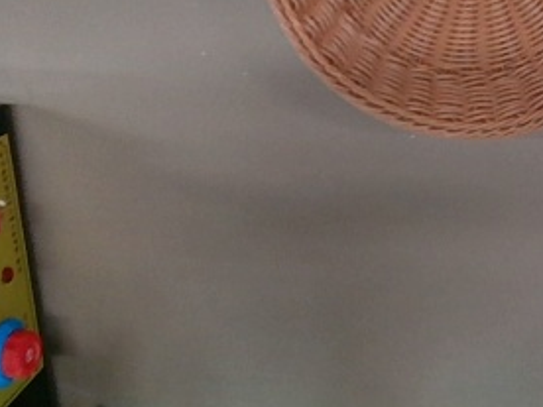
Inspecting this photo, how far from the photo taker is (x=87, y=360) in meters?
0.774

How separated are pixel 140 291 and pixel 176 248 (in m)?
0.060

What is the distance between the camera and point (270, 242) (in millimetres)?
672

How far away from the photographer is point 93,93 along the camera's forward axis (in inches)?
26.04

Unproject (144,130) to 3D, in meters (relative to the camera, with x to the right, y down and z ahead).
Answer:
(-0.103, -0.061, 0.662)

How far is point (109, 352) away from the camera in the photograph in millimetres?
763

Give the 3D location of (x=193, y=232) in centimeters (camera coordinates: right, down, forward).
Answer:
(-6.5, 2.5, 68.8)

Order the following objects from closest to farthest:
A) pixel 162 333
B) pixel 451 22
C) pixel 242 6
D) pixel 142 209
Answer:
1. pixel 451 22
2. pixel 242 6
3. pixel 142 209
4. pixel 162 333

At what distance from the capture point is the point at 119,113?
66.2 cm

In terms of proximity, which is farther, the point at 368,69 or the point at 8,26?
the point at 8,26

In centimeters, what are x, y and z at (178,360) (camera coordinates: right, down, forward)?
(-8.5, 14.7, 74.7)

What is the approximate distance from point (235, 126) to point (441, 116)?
18.0 centimetres

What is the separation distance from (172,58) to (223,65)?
42 mm

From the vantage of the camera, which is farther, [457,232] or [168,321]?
[168,321]

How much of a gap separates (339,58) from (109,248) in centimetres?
29.1

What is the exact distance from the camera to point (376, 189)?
0.627m

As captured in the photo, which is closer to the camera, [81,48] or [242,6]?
[242,6]

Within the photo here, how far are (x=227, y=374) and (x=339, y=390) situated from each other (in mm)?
107

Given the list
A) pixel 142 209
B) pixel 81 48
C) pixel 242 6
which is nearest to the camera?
pixel 242 6

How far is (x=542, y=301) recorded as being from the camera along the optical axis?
0.626 metres

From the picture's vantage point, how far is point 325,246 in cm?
66.0

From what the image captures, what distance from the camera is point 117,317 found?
745 mm

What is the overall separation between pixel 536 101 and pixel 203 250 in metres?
0.320
